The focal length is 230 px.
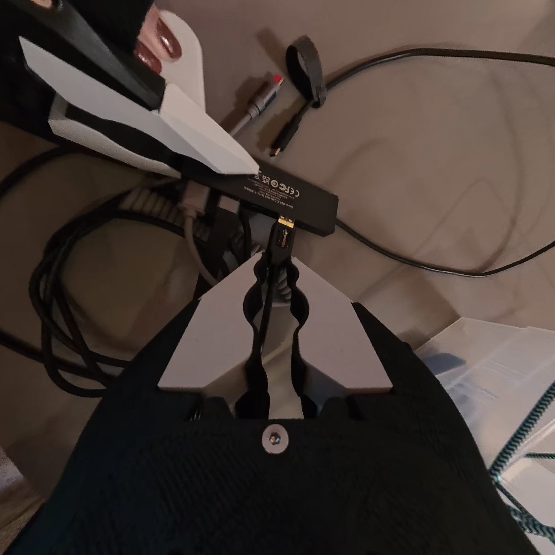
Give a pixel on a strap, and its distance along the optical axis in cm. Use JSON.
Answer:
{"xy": [306, 69], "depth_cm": 15.9}

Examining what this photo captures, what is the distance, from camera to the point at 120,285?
16.9 cm

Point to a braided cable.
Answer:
[516, 444]

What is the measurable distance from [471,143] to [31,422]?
0.408 m

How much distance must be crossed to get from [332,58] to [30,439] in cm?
35.9

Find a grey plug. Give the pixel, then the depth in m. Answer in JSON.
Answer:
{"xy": [192, 201], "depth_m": 0.135}

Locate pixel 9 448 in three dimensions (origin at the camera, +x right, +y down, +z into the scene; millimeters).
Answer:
(-193, 123, 168)

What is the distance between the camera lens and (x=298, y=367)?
0.073 meters

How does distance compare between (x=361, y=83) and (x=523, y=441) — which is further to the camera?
(x=361, y=83)

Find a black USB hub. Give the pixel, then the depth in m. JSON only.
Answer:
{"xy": [303, 195], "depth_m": 0.157}

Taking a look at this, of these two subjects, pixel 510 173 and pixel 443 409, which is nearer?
pixel 443 409

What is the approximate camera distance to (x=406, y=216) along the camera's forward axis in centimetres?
19.7

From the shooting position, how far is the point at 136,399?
0.202 ft

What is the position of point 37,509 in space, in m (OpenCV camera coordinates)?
(-0.269, 0.261, 0.262)

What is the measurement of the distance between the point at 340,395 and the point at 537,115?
0.308 meters

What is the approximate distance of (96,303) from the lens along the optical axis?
0.551ft

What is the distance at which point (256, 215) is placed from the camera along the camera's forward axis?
17.8 centimetres

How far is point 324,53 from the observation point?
0.173 m

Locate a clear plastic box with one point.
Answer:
(495, 375)

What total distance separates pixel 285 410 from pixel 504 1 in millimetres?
381

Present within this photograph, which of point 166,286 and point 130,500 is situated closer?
point 130,500

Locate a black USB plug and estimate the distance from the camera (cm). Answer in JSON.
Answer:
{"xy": [282, 240], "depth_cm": 14.7}

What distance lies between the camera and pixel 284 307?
0.189m
